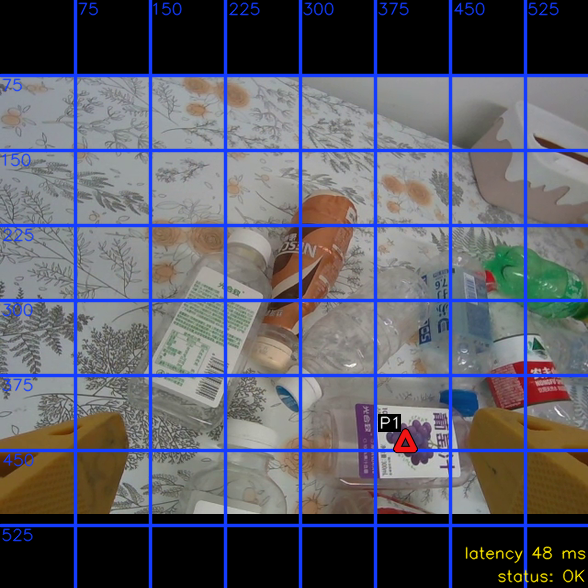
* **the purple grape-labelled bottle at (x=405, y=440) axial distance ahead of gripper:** 5.3 in
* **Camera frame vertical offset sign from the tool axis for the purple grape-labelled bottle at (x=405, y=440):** Down
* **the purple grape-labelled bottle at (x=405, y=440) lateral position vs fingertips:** 3.4 in right
